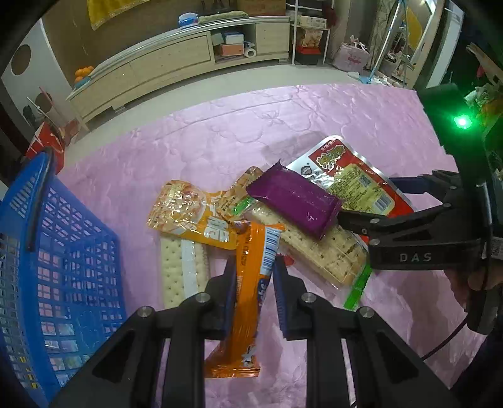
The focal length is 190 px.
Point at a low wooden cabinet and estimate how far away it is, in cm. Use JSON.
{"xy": [175, 60], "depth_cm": 91.1}
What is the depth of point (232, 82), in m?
1.052
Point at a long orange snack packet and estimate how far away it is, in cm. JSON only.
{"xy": [250, 281], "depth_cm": 9.8}
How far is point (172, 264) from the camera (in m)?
0.155
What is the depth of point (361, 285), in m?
0.135
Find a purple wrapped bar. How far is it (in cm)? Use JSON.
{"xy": [295, 200], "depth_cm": 16.4}
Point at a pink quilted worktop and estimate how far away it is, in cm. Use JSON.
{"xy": [195, 138], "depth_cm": 23.7}
